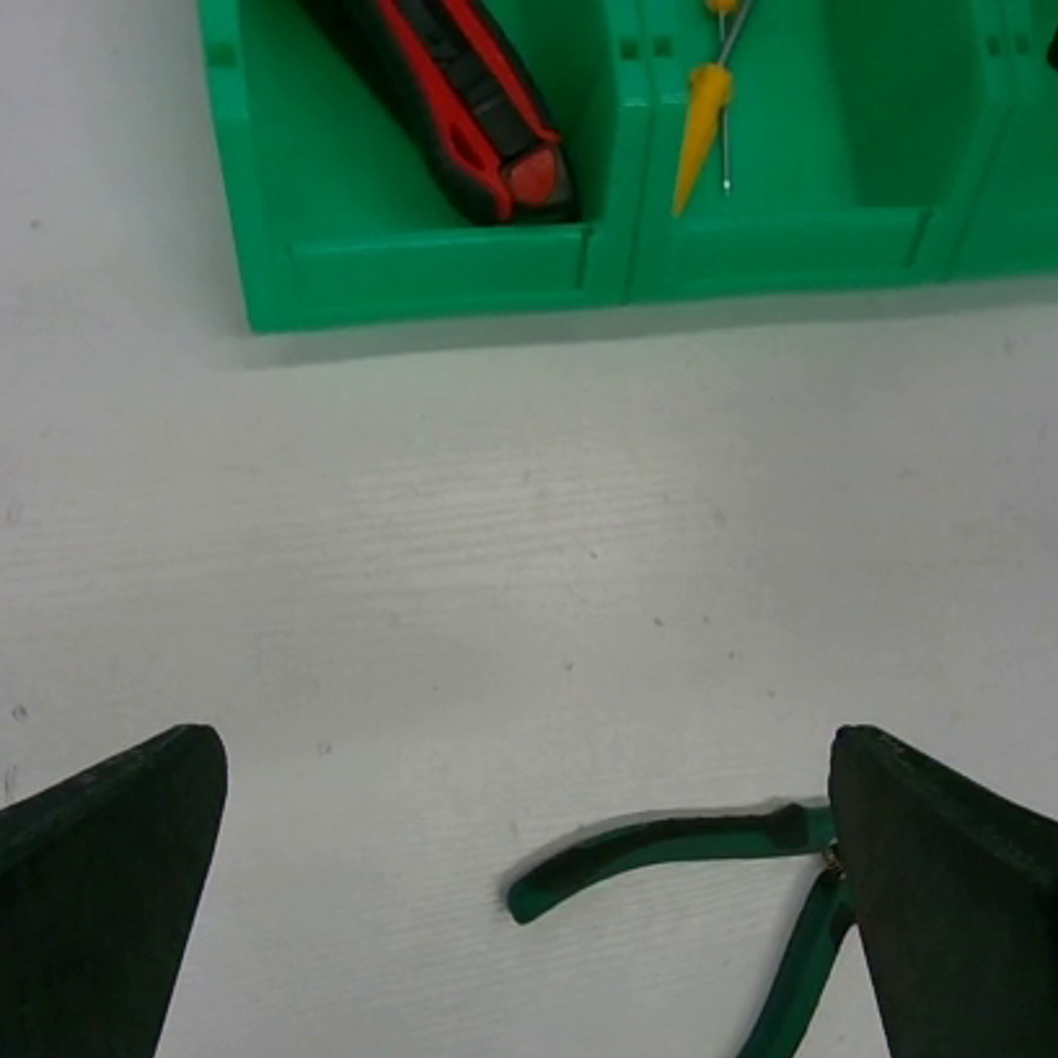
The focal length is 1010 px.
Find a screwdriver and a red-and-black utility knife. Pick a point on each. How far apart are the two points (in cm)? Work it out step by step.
Screwdriver: pixel (720, 76), depth ~ 35.6 cm
Red-and-black utility knife: pixel (438, 58), depth ~ 29.1 cm
Difference in the image plane ~ 9.7 cm
Depth difference = 35.6 - 29.1 = 6.5 cm
Straight-line distance = sqrt(difference in the image plane**2 + depth difference**2) = sqrt(9.7**2 + 6.5**2) = 11.7 cm
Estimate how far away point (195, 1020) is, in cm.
31.1
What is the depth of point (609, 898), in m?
0.343
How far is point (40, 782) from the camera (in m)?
0.304
